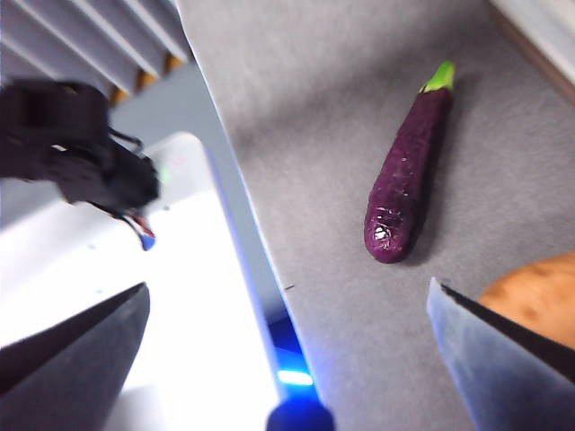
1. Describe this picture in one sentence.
A gripper's wrist camera looks down at a grey surface with a purple eggplant and part of an orange object on it, next to a white bin and some blurry black equipment.
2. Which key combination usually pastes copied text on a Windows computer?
Ctrl+V
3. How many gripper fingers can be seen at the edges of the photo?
Two
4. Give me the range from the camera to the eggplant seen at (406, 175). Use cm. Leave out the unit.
30.3
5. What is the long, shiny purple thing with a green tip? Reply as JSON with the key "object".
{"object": "eggplant"}
